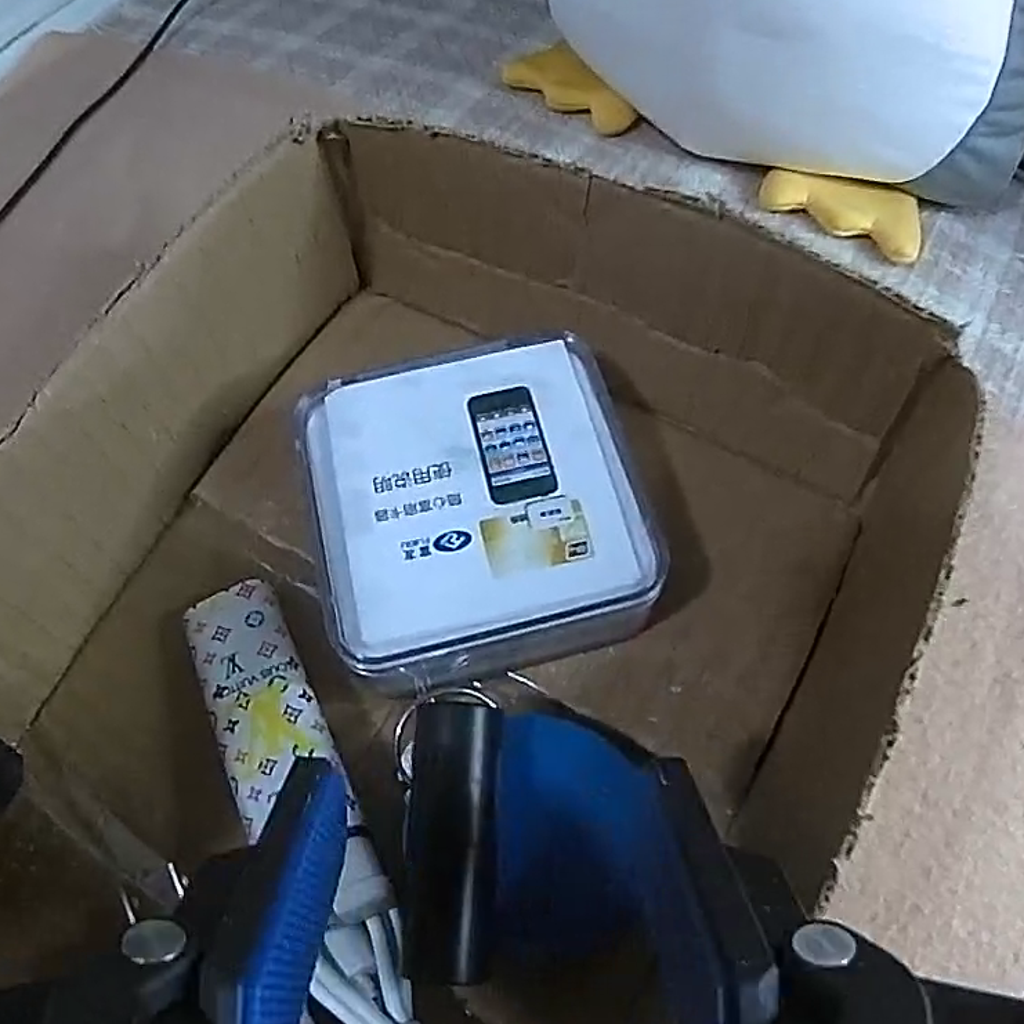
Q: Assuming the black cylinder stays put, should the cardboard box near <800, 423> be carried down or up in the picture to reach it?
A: down
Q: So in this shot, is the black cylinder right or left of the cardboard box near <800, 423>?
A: left
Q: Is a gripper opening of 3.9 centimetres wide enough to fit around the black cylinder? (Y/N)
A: Y
